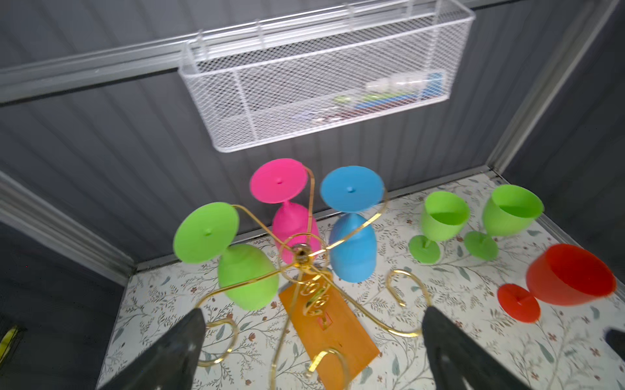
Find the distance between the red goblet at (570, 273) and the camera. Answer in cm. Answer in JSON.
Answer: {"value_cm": 39.1}
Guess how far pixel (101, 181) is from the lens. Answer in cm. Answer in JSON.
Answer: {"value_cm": 45.1}
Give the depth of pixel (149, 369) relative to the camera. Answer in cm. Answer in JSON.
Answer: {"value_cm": 6.4}
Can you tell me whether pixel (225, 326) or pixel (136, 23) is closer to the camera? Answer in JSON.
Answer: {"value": "pixel (136, 23)"}
